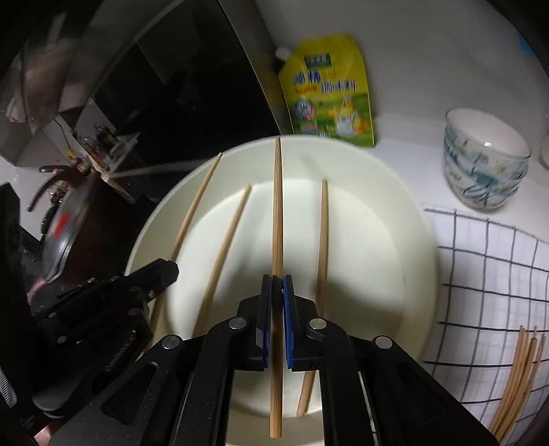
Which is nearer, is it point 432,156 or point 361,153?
point 361,153

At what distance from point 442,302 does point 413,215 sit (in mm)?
100

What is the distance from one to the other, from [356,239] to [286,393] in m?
0.15

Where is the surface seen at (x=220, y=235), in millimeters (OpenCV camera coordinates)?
(-66, 2, 247)

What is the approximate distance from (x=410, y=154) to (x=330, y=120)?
13.0 centimetres

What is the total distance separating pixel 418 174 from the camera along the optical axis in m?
0.23

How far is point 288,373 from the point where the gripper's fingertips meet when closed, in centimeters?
8.1

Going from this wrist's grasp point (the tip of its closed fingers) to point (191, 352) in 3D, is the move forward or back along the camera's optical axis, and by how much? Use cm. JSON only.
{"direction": "back", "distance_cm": 6.1}

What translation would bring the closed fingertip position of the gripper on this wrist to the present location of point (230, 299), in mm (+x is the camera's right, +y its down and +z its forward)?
(-47, 29, 71)

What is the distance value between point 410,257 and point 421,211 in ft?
0.14

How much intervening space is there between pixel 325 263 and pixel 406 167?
191 millimetres

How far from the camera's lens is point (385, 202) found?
0.564ft

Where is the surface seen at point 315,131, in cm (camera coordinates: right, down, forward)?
(5.9, -15.4, 28.7)

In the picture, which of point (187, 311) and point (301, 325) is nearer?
point (301, 325)

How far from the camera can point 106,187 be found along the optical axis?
224 mm

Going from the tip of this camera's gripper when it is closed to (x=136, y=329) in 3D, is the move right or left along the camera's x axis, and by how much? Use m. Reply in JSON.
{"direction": "left", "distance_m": 0.072}

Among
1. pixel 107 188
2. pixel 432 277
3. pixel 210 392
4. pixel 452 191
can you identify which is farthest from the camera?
pixel 107 188

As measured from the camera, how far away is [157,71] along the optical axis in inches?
8.57

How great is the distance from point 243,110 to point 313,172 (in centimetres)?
13.4

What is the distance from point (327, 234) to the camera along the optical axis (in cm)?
20.2

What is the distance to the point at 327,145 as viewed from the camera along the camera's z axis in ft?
0.64

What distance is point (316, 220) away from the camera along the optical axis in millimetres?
214

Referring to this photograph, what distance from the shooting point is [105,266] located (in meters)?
0.21

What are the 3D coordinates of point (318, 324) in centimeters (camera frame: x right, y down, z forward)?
(1.7, 3.6, 7.8)

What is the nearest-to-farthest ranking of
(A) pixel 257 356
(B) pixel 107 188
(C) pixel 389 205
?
(A) pixel 257 356, (C) pixel 389 205, (B) pixel 107 188

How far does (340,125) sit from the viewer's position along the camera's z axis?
26.4 cm
